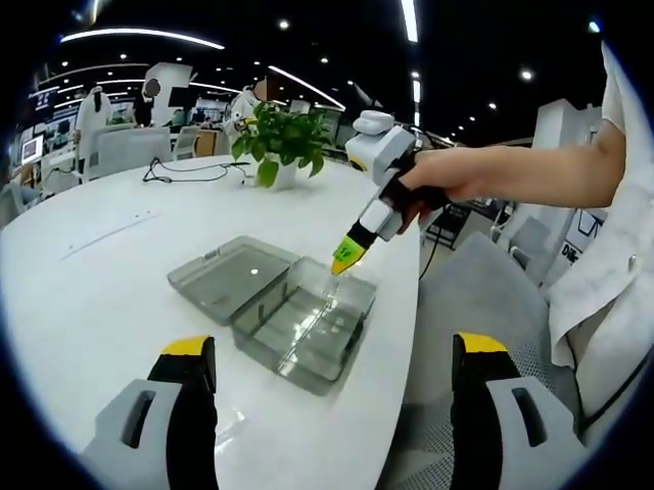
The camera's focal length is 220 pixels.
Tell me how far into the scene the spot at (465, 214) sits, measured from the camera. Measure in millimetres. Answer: approx. 2477 millimetres
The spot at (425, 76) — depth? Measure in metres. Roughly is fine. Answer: approx. 2.87 metres
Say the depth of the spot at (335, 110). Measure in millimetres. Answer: approx. 4611 millimetres
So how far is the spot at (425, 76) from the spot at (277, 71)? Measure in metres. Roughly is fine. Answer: approx. 3.35 metres
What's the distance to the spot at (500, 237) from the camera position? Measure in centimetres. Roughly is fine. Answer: approx. 189 centimetres
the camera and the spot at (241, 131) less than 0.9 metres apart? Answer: no
